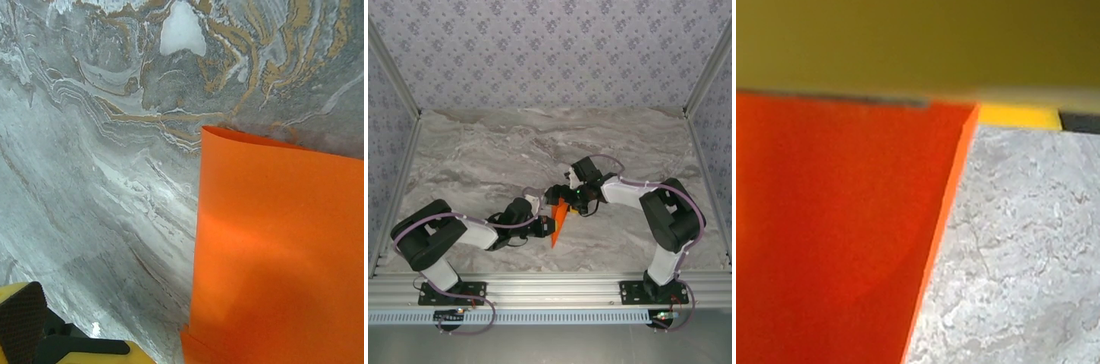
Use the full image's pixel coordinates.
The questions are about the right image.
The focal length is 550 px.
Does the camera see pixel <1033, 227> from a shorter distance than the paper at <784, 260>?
No.

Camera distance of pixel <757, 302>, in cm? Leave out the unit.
9.9

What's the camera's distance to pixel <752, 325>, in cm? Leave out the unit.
9.8

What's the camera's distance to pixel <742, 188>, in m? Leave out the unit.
0.102

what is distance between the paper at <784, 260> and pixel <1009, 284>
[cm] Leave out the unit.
9.0

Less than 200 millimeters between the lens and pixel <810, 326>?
Yes.

